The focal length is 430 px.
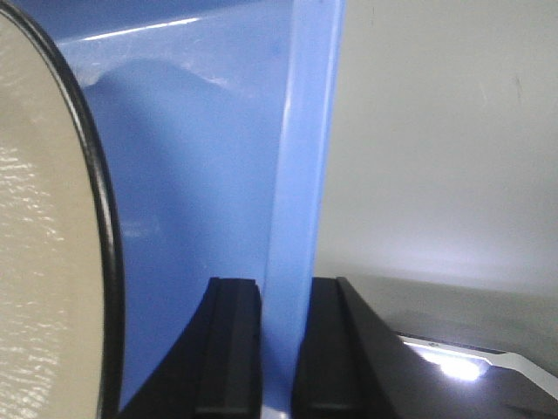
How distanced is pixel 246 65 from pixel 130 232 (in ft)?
0.268

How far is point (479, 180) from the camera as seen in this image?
3.188 ft

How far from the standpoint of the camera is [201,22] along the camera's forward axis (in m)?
0.164

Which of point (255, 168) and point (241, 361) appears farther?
point (255, 168)

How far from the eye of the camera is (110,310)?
103 millimetres

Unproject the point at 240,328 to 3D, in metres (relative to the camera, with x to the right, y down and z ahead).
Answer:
(-0.008, 0.028, 0.091)

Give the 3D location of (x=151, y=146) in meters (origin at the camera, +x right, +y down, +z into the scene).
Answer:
(-0.051, -0.020, 0.175)

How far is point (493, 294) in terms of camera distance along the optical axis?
0.980m

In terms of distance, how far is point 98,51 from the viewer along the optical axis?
0.192 meters

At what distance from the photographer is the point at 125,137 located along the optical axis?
18.2 centimetres

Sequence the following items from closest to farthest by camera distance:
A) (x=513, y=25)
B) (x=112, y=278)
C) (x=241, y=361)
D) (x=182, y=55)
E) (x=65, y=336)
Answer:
(x=241, y=361) → (x=112, y=278) → (x=65, y=336) → (x=182, y=55) → (x=513, y=25)

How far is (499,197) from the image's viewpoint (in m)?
0.976

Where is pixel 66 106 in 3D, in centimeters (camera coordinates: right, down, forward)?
(-5.7, -2.4, 11.7)

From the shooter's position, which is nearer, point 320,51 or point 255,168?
point 320,51

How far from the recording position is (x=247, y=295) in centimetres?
10.4

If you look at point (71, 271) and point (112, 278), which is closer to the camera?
point (112, 278)

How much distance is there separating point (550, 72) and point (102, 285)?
43.80 inches

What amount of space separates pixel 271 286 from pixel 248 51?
0.295 ft

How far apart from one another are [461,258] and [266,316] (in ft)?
3.252

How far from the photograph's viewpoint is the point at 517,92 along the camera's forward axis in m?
0.991

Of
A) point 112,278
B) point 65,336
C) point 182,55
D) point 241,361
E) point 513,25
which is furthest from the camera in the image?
point 513,25

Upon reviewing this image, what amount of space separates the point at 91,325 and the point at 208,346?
0.062 meters
